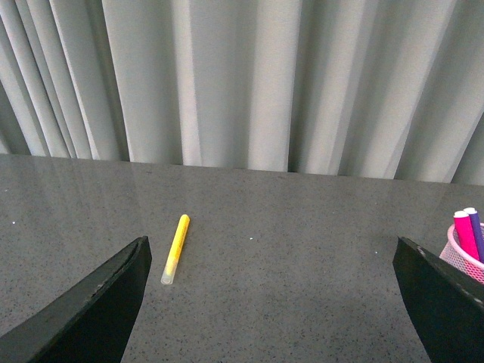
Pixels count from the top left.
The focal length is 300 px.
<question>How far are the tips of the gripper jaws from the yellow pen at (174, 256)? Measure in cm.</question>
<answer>Approximately 34.7 cm</answer>
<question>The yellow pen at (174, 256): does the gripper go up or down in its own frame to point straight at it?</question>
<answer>Down</answer>
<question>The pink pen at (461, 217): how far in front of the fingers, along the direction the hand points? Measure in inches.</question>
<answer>Approximately 7.9 in</answer>
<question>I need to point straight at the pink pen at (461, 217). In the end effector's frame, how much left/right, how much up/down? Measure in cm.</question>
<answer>Right by 24.4 cm / down by 13.4 cm</answer>
